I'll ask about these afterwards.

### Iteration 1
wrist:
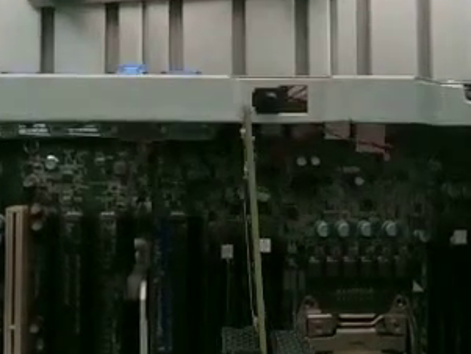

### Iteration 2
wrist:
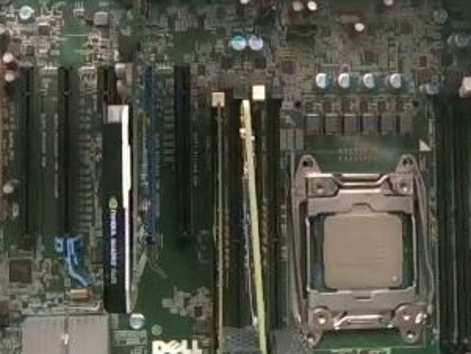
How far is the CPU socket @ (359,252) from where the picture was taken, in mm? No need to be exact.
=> 340
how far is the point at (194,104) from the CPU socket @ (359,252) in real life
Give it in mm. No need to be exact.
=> 119
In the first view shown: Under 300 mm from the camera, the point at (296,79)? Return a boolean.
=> True
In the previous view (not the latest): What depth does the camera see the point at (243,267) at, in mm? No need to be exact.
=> 370
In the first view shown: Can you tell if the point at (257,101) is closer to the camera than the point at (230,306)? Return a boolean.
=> True
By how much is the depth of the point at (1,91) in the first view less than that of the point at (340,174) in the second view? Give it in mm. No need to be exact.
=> 128
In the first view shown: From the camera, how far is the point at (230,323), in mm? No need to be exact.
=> 369
